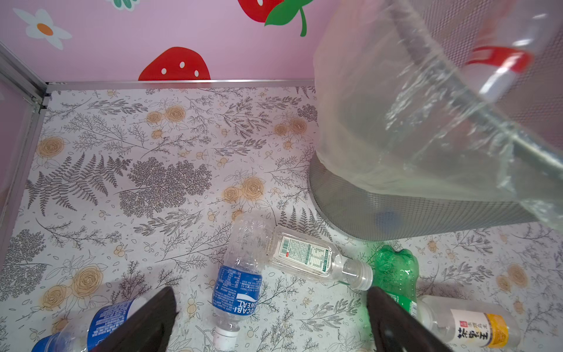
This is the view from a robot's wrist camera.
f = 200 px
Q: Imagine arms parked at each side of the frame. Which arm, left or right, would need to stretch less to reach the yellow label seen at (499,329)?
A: right
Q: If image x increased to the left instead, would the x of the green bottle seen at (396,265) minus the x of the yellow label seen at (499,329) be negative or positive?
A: positive
